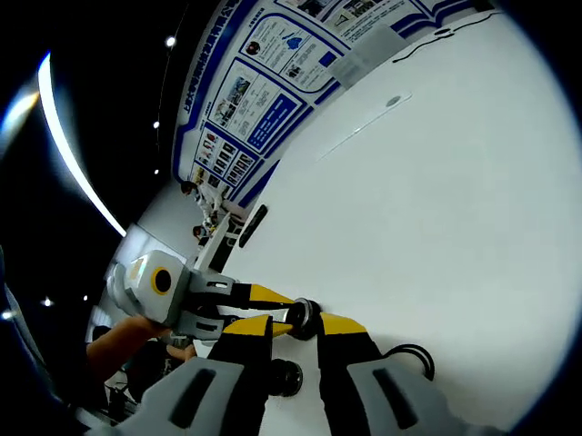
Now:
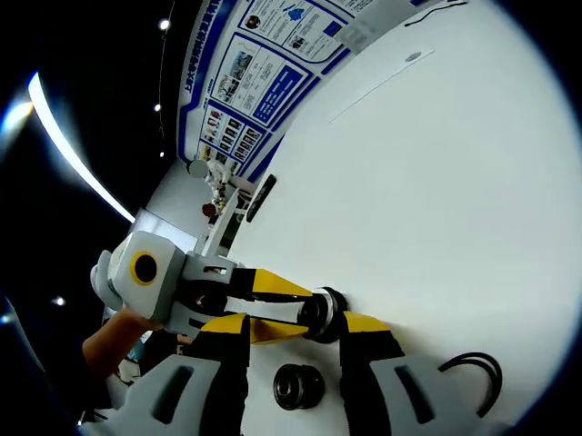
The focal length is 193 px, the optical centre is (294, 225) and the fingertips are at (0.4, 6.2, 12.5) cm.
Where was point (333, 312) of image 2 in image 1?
[309, 317]
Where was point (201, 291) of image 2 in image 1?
[201, 302]
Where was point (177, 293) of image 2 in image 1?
[183, 303]
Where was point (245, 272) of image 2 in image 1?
[243, 286]
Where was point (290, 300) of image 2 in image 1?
[277, 307]
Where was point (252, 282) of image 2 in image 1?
[249, 293]
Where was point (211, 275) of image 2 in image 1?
[214, 288]
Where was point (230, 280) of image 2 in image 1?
[230, 292]
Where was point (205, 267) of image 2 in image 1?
[209, 282]
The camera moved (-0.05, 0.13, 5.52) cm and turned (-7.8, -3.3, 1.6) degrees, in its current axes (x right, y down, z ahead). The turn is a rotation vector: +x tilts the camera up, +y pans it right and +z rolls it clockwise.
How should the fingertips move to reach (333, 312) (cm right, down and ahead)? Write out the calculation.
In image 1: (309, 317)
Lens distortion: small
Corrected for the turn = (309, 317) rotated by (7.8, 3.3, -1.6) degrees = (321, 286)
Shift in y = 286 − 312 = -26 px
Pixels from centre = 286 − 225 = 61 px
Depth = (focal length × move down − pixels from centre × move ahead) / shift = (193 × 0.13 − 61 × 5.52) / (-26) = (25.09 − 336.72) / (-26) = -311.63 / (-26) = 12.0 cm
Right of the camera ≈ 2.6 cm
Down from the camera ≈ 6.0 cm
Offset = (right, down, depth) − fingertips = (2.6, 6.0, 12.0) − (0.4, 6.2, 12.5) = (2.2, -0.2, -0.5) cm
Between the fingers? maybe
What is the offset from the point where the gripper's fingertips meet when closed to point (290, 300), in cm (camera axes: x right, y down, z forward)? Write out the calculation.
In image 1: (277, 307)
Lens distortion: too large to triangulate
Estimated depth ≈ 14.3 cm
Right of the camera ≈ -0.3 cm
Down from the camera ≈ 5.9 cm
Offset = (right, down, depth) − fingertips = (-0.3, 5.9, 14.3) − (0.4, 6.2, 12.5) = (-0.7, -0.3, 1.8) cm
Between the fingers? no
